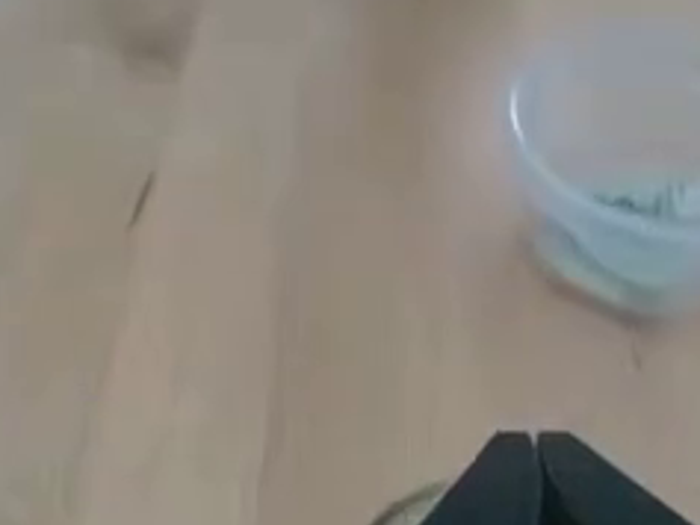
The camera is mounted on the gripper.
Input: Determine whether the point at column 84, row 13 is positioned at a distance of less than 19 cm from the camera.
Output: Nope
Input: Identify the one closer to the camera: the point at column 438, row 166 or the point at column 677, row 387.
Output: The point at column 677, row 387
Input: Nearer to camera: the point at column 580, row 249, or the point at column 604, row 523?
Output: The point at column 604, row 523
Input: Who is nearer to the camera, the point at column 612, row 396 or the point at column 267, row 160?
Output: The point at column 612, row 396
